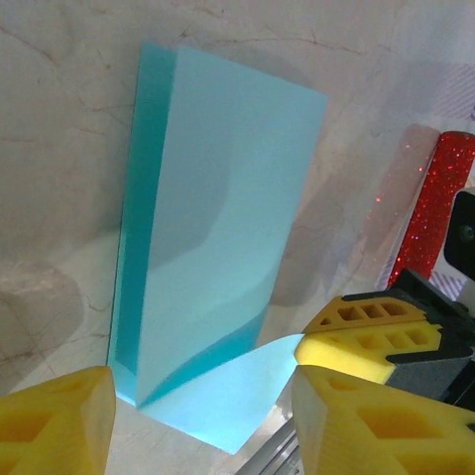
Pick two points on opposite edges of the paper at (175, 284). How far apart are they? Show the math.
Physical span ≈ 10.9 cm
Endpoints: (141, 408), (237, 65)
Span in the image = sqrt((237 - 141)^2 + (408 - 65)^2) = 356 px
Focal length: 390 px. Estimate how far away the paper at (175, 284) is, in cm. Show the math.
Distance from the camera = focal length * physical span / span in the image = 390 * 10.9 / 356 = 11.9 cm
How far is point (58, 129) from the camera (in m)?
0.082
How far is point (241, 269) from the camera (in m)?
0.150
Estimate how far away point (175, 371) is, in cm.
13.3
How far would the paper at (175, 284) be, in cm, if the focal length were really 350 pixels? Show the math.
Distance from the camera = focal length * physical span / span in the image = 350 * 10.9 / 356 = 10.7 cm
